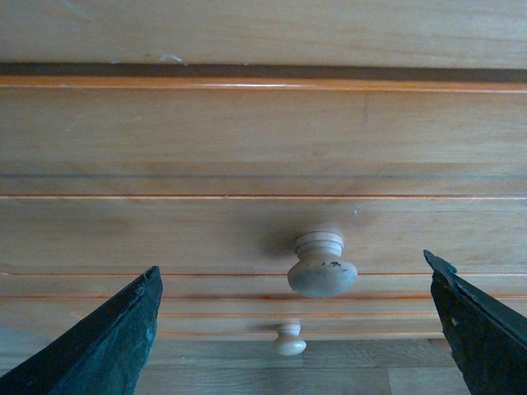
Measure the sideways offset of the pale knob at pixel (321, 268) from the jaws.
Estimate: 1.0 centimeters to the right.

